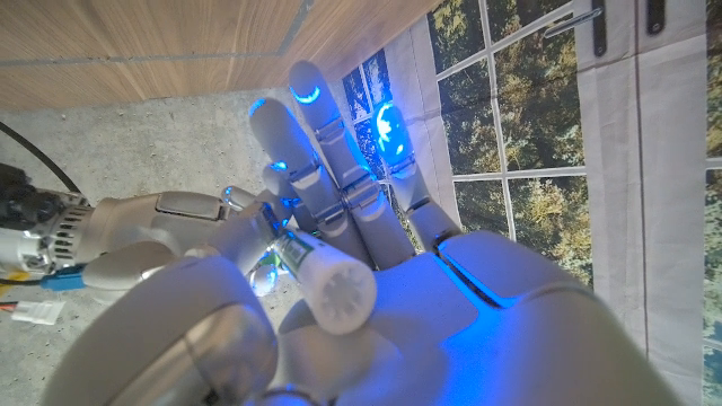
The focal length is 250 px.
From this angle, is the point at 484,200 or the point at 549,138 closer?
the point at 549,138

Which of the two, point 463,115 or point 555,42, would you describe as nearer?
point 555,42

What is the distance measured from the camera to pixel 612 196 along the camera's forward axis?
13.27 inches

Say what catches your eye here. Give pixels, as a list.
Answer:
- white marker (331, 289)

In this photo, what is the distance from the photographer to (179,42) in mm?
383

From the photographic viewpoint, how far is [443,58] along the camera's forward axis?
0.495 metres

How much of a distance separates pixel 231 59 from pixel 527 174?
22.17 inches

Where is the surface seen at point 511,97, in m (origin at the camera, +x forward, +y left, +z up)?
(0.407, -0.252, 0.165)

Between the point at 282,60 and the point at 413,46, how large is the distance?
0.931ft

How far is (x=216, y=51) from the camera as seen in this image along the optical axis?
0.437 metres

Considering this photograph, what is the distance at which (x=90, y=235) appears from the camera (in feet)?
0.613

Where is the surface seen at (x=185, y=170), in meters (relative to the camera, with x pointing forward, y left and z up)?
(0.644, 0.433, 0.089)

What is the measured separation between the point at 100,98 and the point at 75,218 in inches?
19.60

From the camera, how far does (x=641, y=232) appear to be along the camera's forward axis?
1.054ft

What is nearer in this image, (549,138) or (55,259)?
(55,259)

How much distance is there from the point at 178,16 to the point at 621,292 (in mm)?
690

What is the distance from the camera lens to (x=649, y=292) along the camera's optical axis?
1.082 feet

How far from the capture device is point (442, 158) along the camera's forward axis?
1.852ft
